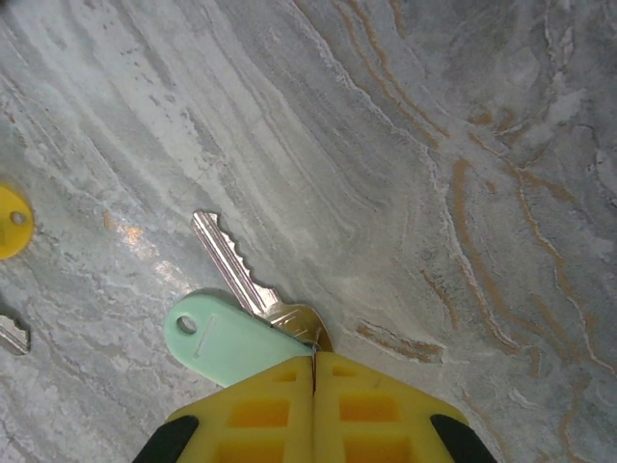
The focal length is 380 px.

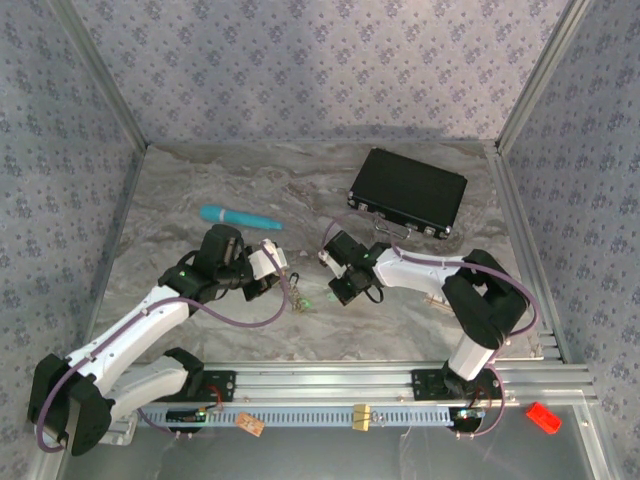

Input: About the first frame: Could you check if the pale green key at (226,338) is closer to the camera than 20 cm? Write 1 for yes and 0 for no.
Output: 1
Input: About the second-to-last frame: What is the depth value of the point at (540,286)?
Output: approximately 9.6 cm
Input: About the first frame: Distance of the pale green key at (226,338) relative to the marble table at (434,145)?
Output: approximately 7.4 cm
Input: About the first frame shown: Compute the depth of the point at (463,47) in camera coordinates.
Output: approximately 8.9 cm
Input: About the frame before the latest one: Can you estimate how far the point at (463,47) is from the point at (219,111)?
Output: approximately 6.1 cm
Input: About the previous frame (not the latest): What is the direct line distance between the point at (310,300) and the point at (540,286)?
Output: approximately 5.9 cm
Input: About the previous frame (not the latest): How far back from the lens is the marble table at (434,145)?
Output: approximately 9.3 cm
